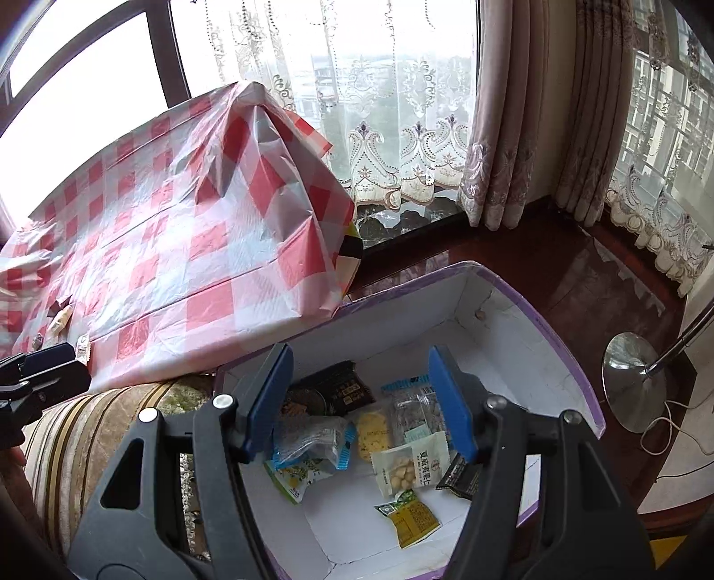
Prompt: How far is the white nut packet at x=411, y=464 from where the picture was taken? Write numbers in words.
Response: nine inches

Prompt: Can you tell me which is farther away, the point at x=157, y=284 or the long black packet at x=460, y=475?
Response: the point at x=157, y=284

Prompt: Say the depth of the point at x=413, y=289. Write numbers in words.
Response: eleven inches

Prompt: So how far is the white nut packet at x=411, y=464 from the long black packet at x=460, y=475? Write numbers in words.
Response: two inches

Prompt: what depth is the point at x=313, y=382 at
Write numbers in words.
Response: twelve inches

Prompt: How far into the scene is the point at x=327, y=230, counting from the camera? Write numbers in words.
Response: nineteen inches

